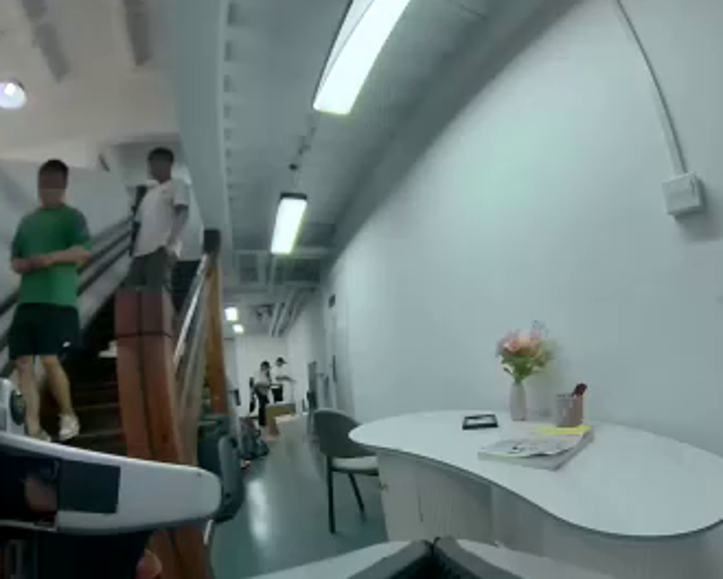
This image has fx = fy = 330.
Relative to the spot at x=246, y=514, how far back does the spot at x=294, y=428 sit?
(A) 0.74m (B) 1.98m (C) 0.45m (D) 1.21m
B
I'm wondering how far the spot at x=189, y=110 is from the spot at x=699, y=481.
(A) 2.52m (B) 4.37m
A
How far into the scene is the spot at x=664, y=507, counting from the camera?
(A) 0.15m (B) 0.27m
B
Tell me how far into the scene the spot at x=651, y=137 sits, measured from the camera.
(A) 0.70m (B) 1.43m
A
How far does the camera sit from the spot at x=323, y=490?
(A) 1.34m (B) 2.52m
B
